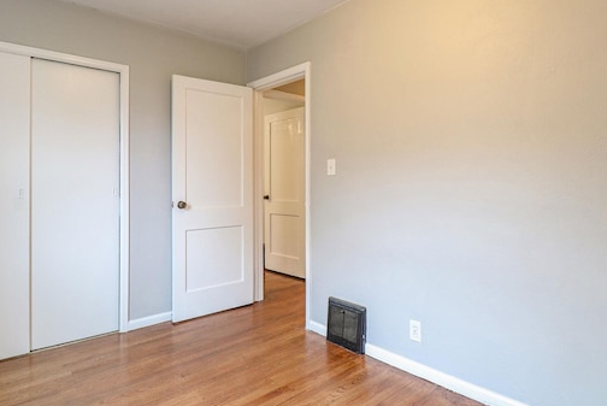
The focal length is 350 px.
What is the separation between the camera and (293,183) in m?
4.39

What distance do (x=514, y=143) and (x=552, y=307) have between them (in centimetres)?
78

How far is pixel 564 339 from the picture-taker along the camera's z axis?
161 centimetres

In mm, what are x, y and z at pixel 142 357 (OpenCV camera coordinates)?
(-1068, 1020, 2408)

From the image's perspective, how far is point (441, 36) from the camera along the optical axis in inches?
76.8

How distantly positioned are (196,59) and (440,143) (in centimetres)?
225

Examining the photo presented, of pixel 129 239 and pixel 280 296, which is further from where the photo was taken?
pixel 280 296

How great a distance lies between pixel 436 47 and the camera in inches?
77.8

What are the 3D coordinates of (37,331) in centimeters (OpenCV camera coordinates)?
(-182, 88, 248)

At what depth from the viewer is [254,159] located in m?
3.40

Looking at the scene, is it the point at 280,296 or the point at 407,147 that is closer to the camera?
the point at 407,147

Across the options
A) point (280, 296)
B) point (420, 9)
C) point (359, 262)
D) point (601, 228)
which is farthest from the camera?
point (280, 296)

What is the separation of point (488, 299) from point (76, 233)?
2.72m

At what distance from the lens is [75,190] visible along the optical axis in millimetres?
2573

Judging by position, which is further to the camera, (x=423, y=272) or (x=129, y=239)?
(x=129, y=239)

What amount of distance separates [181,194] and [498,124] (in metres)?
2.34

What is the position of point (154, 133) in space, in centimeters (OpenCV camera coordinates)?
(-123, -58, 290)

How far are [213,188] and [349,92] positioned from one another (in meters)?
1.45

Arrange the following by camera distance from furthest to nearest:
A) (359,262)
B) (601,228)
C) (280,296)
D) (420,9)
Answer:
(280,296)
(359,262)
(420,9)
(601,228)

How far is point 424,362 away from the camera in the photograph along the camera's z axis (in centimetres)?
213

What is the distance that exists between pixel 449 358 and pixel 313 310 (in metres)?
1.08

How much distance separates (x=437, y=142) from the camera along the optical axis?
1999 mm

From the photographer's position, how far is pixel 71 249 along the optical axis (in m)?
2.58
